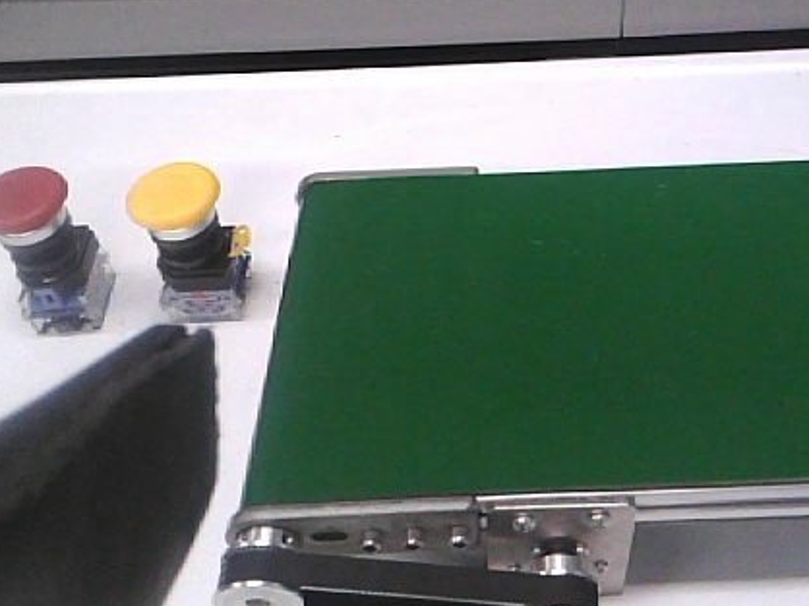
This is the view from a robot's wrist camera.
distance between the red button at (20, 198) and the yellow button at (175, 196): 6 cm
the yellow button at (175, 196) real width: 4 cm
